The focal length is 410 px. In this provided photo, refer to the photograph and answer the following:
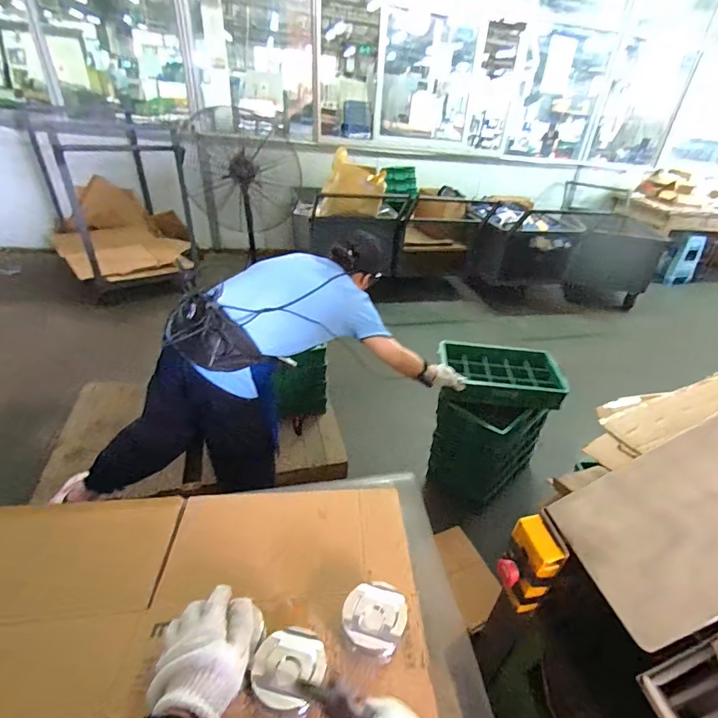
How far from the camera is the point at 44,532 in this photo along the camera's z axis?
697 mm

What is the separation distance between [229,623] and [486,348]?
5.069ft

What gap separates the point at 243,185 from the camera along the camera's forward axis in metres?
2.467

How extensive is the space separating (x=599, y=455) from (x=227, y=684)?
1446 millimetres

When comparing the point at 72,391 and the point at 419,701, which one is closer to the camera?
the point at 419,701

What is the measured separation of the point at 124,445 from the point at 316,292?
801 millimetres

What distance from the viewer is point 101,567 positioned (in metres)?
0.704

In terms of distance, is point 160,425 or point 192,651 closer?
point 192,651

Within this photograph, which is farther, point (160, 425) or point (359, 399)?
point (359, 399)

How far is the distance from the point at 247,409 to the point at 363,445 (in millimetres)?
706

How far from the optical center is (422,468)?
6.120ft

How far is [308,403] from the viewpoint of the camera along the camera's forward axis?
1.969 m

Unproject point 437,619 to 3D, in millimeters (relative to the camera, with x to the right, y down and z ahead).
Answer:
(114, 376, 558)

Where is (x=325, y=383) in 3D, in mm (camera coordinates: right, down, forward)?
(-156, 124, 1975)

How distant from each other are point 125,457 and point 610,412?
5.738 feet

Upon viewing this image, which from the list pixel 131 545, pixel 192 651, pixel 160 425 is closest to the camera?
pixel 192 651

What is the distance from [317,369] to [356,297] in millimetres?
705

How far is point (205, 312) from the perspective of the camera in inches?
41.68

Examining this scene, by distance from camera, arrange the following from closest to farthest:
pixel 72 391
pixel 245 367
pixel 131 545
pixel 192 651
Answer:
pixel 192 651
pixel 131 545
pixel 245 367
pixel 72 391

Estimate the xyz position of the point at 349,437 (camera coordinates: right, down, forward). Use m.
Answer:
(-0.039, 0.395, 2.006)

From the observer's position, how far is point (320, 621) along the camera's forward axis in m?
0.546

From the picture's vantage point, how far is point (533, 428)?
5.675 ft

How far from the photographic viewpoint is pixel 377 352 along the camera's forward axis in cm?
138.5
